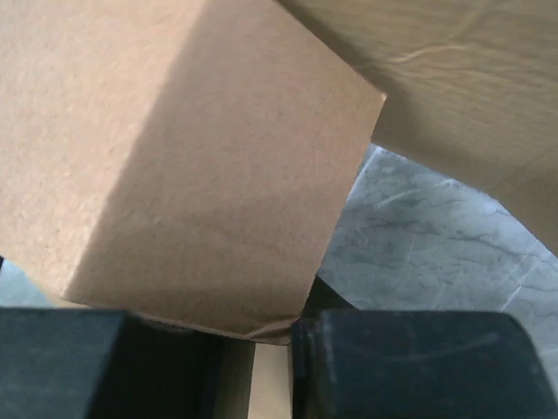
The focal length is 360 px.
[request] Not the pixel distance, the real one: how far is the point at <161, 282> from the point at <508, 216>? Give it in centimeters.
[reply] 13.3 cm.
[request] What's the z-distance of the point at <247, 312> from the camera? Give it in centimeters.
[reply] 6.8 cm.
[request] For this image, determine the depth of the point at <380, 259>. Give it in centimeters.
[reply] 15.3 cm.
[request] Depth to the point at <161, 282>, please. Give it in centimeters.
[reply] 5.8 cm.
[request] Next: the point at <257, 296> or the point at <522, 237>, which is closer to the camera?
[reply] The point at <257, 296>.
[request] farther from camera: the point at <193, 332> or the point at <508, 216>?
[reply] The point at <508, 216>.
